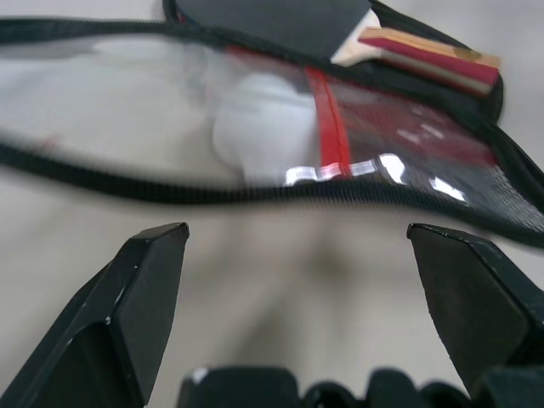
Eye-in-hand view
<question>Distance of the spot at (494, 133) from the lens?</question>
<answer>Depth: 17.9cm.</answer>
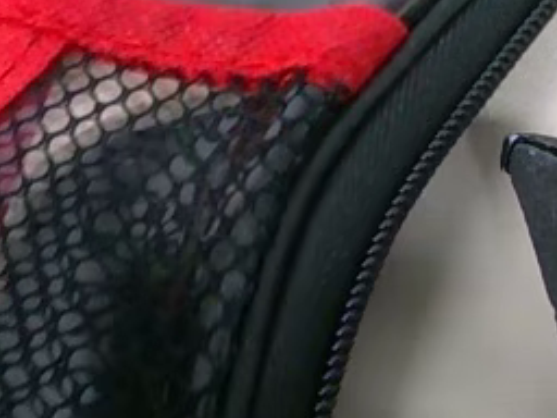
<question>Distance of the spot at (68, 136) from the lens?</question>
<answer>Depth: 10.2cm.</answer>
